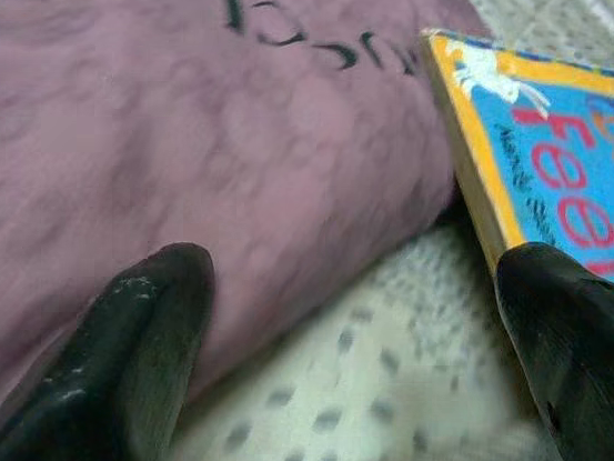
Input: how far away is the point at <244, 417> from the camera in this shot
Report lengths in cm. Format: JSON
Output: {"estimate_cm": 12.5}
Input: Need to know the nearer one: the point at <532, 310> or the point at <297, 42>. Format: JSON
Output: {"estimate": "point at <532, 310>"}
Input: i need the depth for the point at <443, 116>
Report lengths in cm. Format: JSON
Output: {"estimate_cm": 16.5}
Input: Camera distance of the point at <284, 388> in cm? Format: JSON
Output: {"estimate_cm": 13.2}
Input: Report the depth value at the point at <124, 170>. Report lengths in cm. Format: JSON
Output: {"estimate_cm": 9.8}
